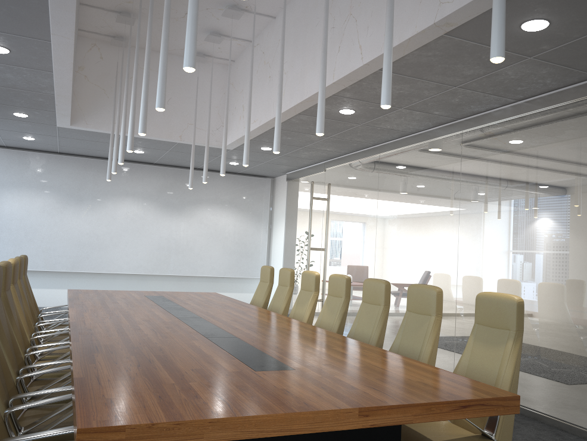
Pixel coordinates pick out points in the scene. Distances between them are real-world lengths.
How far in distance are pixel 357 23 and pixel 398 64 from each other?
2.08 ft

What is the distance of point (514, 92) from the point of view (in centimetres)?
579

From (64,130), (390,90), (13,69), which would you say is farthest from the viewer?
(64,130)

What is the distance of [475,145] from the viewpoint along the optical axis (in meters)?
6.75

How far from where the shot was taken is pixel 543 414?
18.1ft

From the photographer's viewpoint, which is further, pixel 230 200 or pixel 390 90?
pixel 230 200

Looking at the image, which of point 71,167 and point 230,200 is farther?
point 230,200

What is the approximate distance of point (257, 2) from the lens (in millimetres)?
7200

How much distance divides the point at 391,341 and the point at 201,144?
476 centimetres

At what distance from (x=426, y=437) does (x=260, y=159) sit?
7.98 m

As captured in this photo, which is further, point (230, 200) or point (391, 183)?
point (230, 200)

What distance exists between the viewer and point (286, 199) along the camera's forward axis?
12.5 meters

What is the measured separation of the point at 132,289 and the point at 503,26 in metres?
10.8

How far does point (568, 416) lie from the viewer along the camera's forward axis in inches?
206

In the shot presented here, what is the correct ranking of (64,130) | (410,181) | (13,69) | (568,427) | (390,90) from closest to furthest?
(390,90), (568,427), (13,69), (410,181), (64,130)

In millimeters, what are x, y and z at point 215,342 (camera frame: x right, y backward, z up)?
(-605, -4095, -947)

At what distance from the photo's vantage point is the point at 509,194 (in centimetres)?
617

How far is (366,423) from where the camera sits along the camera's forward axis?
2555 mm

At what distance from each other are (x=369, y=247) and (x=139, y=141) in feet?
15.0

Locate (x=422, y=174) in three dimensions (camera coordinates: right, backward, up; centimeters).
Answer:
(189, -771, 67)

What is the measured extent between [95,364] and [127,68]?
4.68 metres

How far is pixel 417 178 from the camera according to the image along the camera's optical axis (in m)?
7.83

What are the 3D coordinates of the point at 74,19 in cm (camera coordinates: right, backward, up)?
(-186, -449, 170)
